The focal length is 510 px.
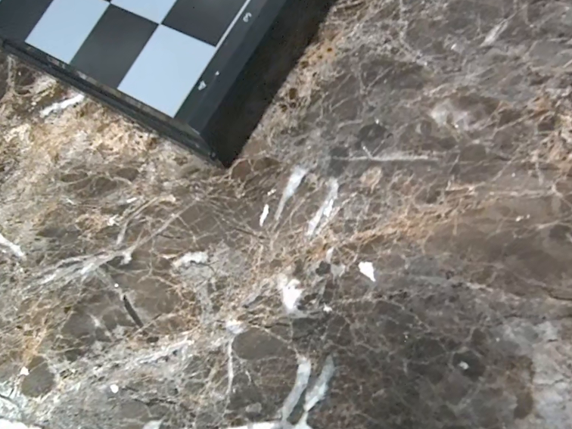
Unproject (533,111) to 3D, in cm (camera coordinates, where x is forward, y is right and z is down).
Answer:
(19.7, 9.4, -3.5)

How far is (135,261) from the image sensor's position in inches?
8.85

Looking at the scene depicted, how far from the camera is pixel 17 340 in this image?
22.7 centimetres

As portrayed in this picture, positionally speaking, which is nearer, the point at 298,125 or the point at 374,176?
the point at 374,176

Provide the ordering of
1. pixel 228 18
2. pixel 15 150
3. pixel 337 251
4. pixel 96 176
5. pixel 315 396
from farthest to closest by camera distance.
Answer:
pixel 15 150 → pixel 96 176 → pixel 228 18 → pixel 337 251 → pixel 315 396

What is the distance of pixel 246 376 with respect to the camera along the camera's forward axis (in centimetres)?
18.7

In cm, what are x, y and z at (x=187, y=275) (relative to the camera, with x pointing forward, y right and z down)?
(21.4, -4.1, 2.5)

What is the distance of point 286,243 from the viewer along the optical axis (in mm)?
206

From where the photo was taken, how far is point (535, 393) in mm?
155

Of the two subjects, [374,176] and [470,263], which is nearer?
[470,263]

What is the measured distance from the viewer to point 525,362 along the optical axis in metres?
0.160

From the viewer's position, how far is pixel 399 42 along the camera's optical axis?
22.9 cm

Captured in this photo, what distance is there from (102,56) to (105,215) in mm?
63

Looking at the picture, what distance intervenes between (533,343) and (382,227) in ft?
0.218

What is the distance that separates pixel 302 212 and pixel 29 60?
6.41 inches

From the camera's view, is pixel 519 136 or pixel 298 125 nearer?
pixel 519 136

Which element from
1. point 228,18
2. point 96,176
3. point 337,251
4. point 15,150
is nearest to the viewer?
point 337,251

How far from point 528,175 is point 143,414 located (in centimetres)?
16.8

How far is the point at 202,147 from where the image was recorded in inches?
8.59

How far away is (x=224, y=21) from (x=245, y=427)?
150mm

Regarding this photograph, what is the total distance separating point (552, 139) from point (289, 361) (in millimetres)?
123

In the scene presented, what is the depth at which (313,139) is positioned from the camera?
0.729ft

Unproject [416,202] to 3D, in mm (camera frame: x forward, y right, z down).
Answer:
(196, 50, -3)
